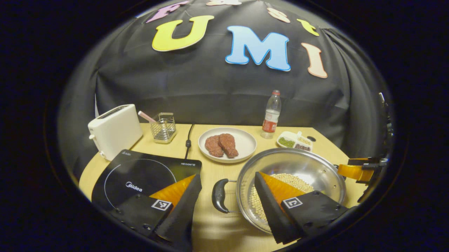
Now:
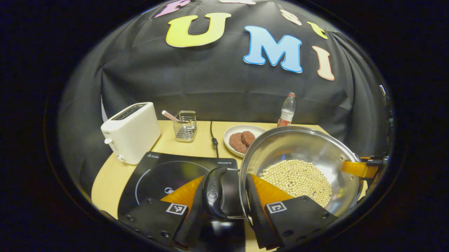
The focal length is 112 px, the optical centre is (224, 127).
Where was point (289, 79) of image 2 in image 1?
[276, 78]
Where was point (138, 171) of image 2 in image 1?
[111, 166]
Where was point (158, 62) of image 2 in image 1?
[144, 66]
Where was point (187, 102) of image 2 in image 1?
[169, 105]
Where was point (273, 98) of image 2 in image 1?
[258, 99]
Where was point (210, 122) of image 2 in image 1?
[191, 125]
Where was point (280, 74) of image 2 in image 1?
[266, 72]
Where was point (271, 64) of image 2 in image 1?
[255, 63]
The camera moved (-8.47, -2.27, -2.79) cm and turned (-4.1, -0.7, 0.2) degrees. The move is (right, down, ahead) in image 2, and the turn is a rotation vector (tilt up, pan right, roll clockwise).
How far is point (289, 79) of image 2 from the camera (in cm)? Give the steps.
Same point in image 1: (276, 78)
Lens distortion: too large to triangulate
Depth by eye ≈ 48.4 cm
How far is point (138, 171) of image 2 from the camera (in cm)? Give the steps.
Same point in image 1: (111, 166)
Lens distortion: too large to triangulate
Depth by eye ≈ 21.5 cm
